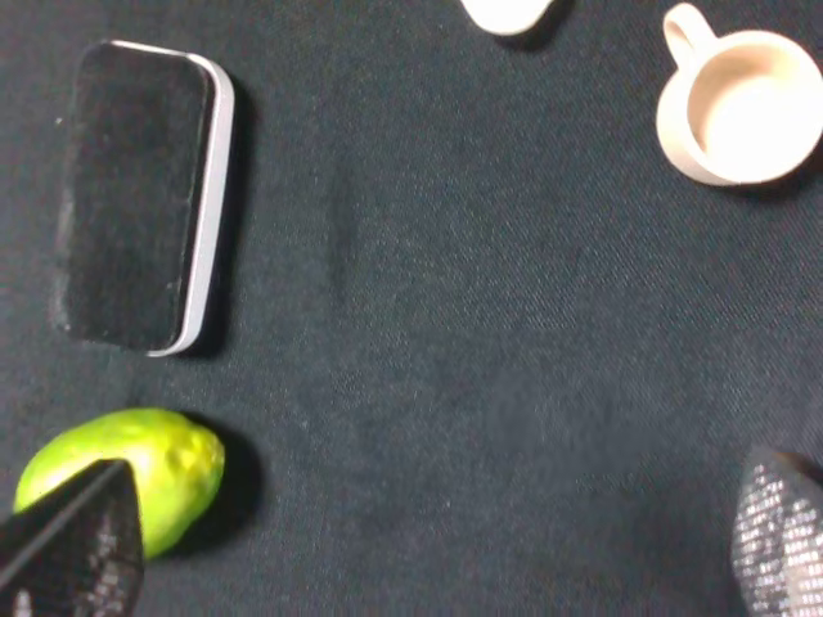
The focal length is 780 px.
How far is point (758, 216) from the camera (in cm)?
34.2
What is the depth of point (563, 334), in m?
0.35
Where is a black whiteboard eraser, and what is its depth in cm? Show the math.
Pixel: (140, 212)
Opposite edges: (126, 348), (160, 47)
Size in the image = √((160 − 126)² + (348 − 47)²) = 303 px
Actual size ≈ 12.4 cm
Depth = focal length × actual size ÷ size in the image = 780 × 12.4 ÷ 303 = 31.9 cm
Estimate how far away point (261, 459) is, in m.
0.37
